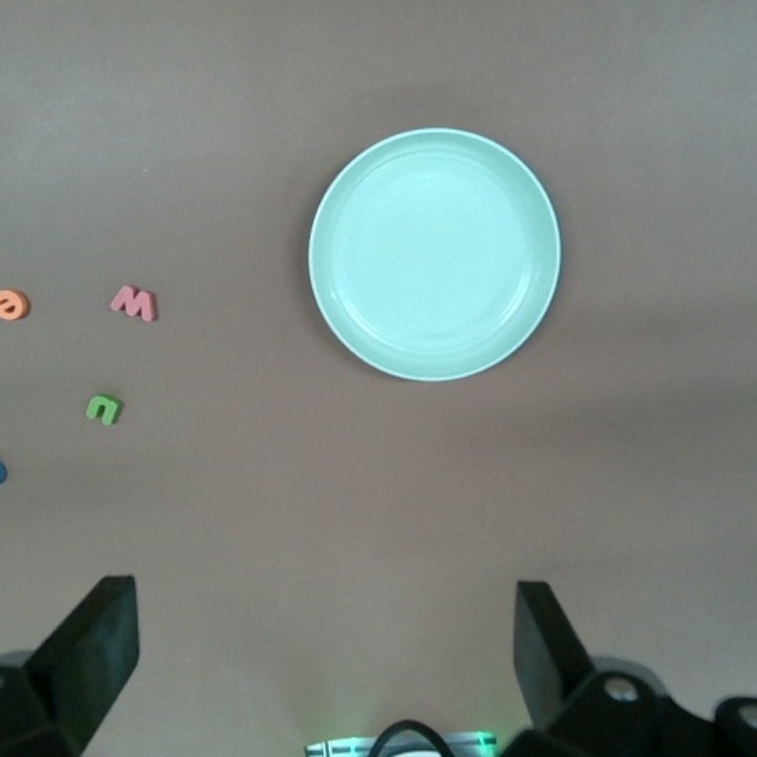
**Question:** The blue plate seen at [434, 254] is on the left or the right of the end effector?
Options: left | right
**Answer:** right

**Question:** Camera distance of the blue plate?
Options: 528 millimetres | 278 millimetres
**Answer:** 528 millimetres

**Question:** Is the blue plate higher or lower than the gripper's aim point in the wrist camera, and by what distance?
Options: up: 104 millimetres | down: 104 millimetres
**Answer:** up: 104 millimetres

